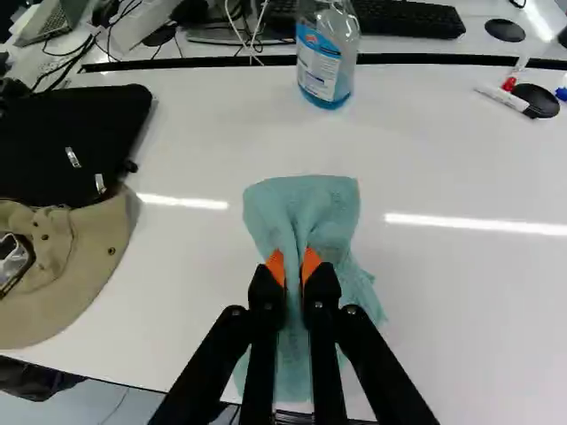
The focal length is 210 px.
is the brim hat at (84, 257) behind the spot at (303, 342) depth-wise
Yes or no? Yes.
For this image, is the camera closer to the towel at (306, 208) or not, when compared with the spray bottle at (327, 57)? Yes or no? Yes.
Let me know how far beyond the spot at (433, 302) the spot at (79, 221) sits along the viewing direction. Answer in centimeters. 5 centimetres.
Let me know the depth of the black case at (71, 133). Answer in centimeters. 35 centimetres.
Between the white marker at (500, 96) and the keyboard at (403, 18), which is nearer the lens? The white marker.
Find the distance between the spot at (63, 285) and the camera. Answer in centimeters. 31 centimetres.
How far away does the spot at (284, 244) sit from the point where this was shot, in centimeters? 14 centimetres.
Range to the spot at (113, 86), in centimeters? 41 centimetres.
